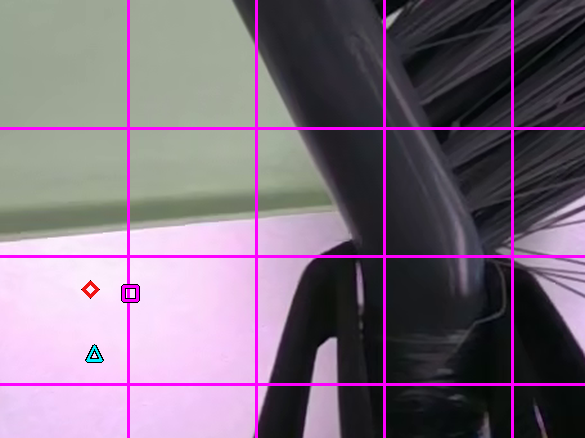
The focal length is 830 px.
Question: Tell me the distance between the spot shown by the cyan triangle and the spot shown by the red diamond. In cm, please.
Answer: 2.7cm

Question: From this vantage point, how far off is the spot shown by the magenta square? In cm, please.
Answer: 32.9cm

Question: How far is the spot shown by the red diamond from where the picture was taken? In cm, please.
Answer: 32.0cm

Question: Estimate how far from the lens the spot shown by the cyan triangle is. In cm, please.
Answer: 32.6cm

